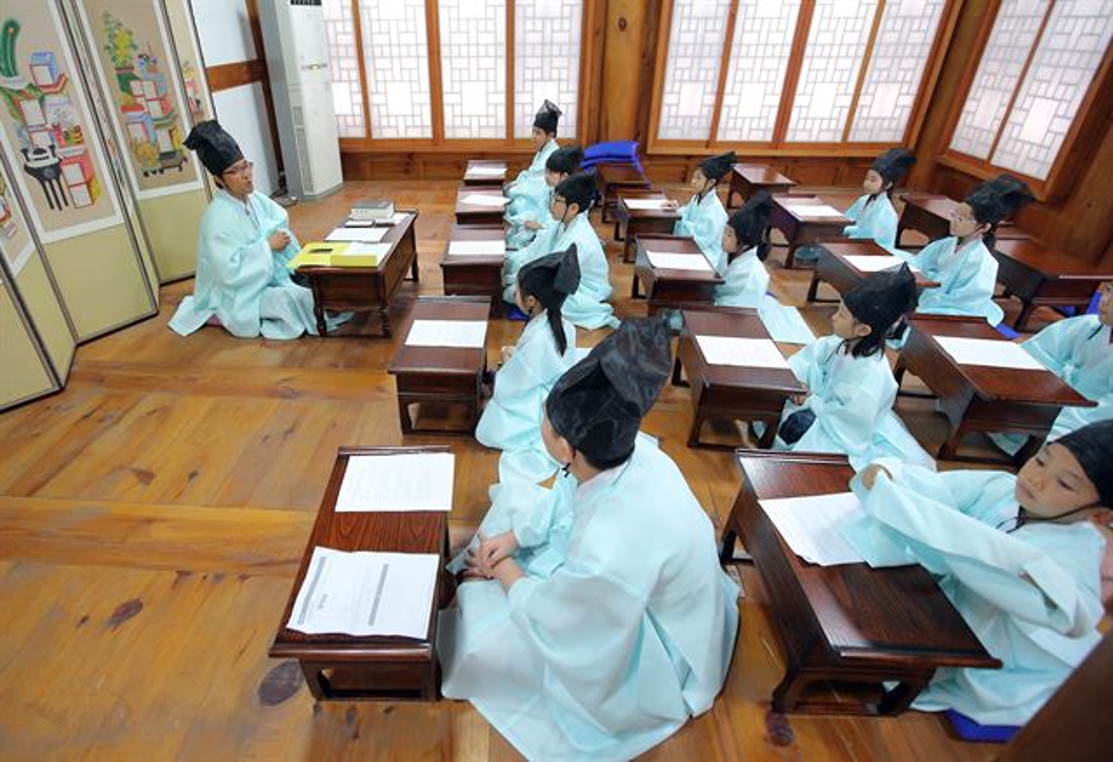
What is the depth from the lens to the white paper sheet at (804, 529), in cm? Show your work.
Edges: (758, 503), (858, 503)
Real span parallel to the image plane: about 32.9 cm
Span in the image = 858 - 758 = 100 px
Focal length: about 580 px
Depth = focal length * real span / span in the image = 580 * 32.9 / 100 = 190.8 cm
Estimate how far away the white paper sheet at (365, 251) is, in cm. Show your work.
Edges: (338, 253), (387, 254)
Real span parallel to the image plane: about 32.3 cm
Span in the image = sqrt((387 - 338)^2 + (254 - 253)^2) = 49 px
Depth = focal length * real span / span in the image = 580 * 32.3 / 49 = 382.3 cm
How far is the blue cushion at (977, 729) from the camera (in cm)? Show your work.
Edges: (944, 715), (1017, 733)
Real span parallel to the image plane: about 23.7 cm
Span in the image = sqrt((1017 - 944)^2 + (733 - 715)^2) = 75 px
Depth = focal length * real span / span in the image = 580 * 23.7 / 75 = 183.3 cm
